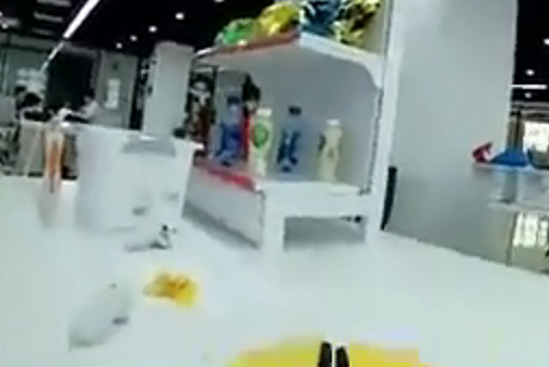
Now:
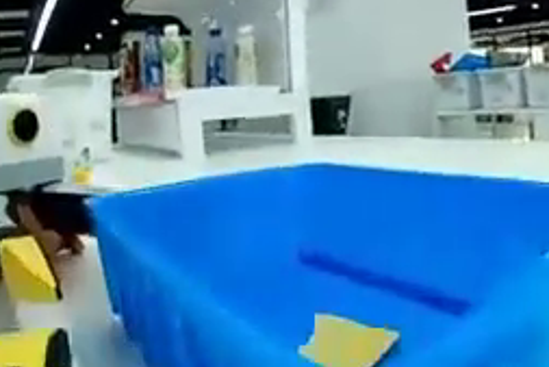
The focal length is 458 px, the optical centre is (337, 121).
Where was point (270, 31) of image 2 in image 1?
[357, 128]
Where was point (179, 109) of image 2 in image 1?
[265, 203]
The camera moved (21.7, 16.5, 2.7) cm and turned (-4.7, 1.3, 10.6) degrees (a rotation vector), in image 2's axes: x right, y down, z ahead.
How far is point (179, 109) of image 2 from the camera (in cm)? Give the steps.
Match in image 1: (265, 203)
Lens distortion: too large to triangulate
Estimated depth ≈ 105.7 cm
